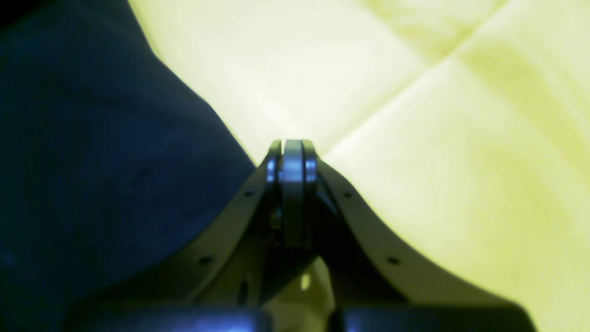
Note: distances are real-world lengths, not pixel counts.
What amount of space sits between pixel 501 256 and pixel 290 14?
0.685 feet

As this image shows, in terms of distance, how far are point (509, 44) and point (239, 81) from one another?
18.5 cm

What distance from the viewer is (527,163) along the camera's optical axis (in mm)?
163

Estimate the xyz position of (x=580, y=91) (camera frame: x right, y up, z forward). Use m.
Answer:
(0.193, 0.051, 0.168)

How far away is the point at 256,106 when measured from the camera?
16.6 cm

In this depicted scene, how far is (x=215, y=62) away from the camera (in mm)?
168

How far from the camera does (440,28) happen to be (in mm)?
171

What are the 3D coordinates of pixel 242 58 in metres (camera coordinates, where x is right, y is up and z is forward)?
(-0.036, 0.072, 0.169)

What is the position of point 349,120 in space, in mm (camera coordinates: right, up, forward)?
(35, 30, 166)

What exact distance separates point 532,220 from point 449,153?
0.068 meters

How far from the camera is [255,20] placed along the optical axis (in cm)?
17.1

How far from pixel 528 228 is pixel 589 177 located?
0.055 metres

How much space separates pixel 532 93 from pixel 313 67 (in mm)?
148

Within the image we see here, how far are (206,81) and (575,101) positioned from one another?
249mm

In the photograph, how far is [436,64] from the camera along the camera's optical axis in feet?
0.554

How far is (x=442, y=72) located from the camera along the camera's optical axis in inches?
6.63

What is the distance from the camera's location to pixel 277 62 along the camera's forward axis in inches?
6.64

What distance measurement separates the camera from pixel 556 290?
15.7 cm
